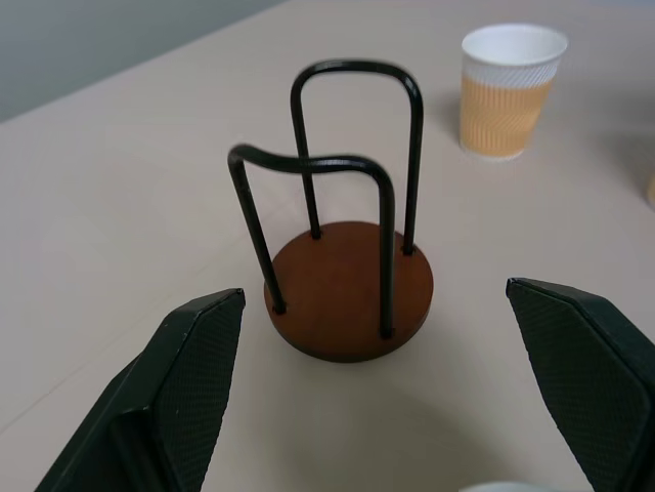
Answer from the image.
1. Where in the image do you see the holder, and how far from the camera (in inches)?
(348, 288), 9.6 inches
2. Compute the depth of the point at (574, 445) in camera coordinates. (Unit: inches)
3.0 inches
3. So how far away from us is the point at (415, 351) in this picture? (Unit: inches)
8.9 inches
